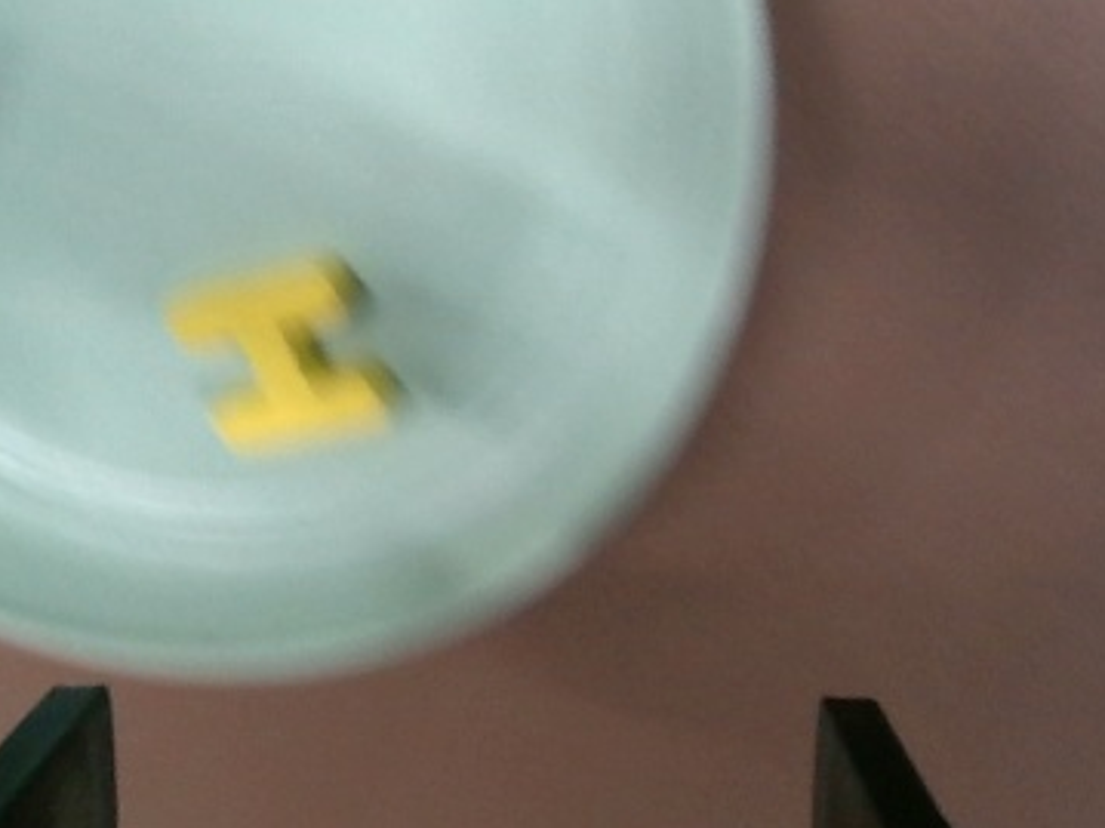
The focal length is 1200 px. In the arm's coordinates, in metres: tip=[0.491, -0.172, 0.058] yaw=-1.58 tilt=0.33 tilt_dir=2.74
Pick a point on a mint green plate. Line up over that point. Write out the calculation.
Mint green plate: at (734, 109)
Where the gripper would land: (510, 585)
Error right in the picture ~ 0.034 m
Error up in the picture ~ 0.079 m
Picture right, in the arm's axes = (cos(yaw), sin(yaw)) = (cos(-1.58), sin(-1.58)) = (-0.009, -1.000)
Picture up, in the arm's axes = (-sin(yaw), cos(yaw)) = (1.000, -0.009)
Move = error right * picture right + error up * picture up = 0.034 * (-0.009, -1.000) + 0.079 * (1.000, -0.009) = (0.079, -0.035) m
Target = tip + move = (0.491, -0.172) + (0.079, -0.035) = (0.570, -0.207) m
Length of the move = sqrt(0.079**2 + (-0.035)**2) = 0.086 m
Lined up to begin with (within 0.02 m)? 0.086 >= 0.02, so no
